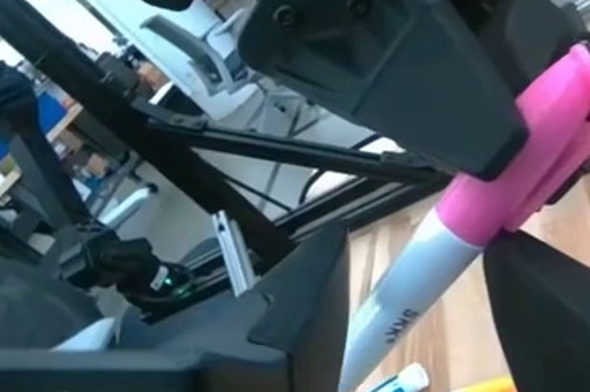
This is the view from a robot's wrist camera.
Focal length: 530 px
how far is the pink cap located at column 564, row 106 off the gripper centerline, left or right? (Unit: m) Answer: 0.023 meters right
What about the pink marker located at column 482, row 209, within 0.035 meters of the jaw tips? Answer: yes
